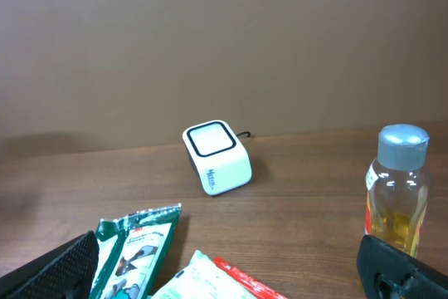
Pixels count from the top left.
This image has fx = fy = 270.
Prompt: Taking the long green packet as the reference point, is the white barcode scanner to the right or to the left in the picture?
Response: right

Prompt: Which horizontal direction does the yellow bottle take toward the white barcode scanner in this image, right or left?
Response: left

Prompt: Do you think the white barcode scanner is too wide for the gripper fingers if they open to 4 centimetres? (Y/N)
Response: Y

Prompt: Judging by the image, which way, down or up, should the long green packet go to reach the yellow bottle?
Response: up

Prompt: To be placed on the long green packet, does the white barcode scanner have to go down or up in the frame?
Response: down

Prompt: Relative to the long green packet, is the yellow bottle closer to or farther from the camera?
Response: closer

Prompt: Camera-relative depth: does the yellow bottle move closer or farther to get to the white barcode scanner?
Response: farther

